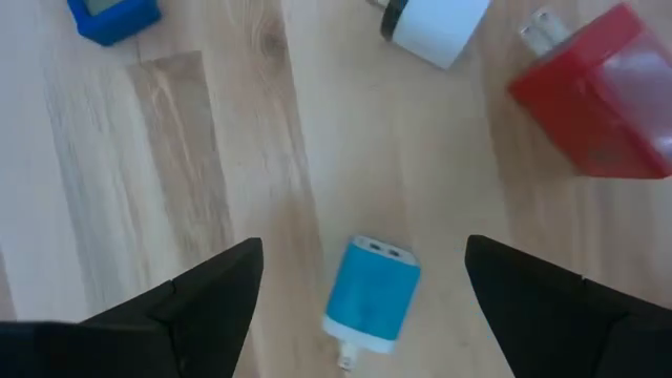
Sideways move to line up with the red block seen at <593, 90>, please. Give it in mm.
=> Probably 77 millimeters to the right.
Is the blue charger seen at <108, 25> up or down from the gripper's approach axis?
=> The gripper should go up.
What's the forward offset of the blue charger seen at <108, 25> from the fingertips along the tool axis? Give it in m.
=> 0.079 meters.
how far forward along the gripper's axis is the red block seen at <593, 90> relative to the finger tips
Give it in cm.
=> Approximately 2.3 centimeters.
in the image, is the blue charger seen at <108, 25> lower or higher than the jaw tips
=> In the image, the blue charger seen at <108, 25> appears higher than the jaw tips.
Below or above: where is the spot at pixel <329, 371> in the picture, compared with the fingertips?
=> In the picture, the spot at pixel <329, 371> is below the fingertips.
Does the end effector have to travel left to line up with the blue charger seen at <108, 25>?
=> Yes.
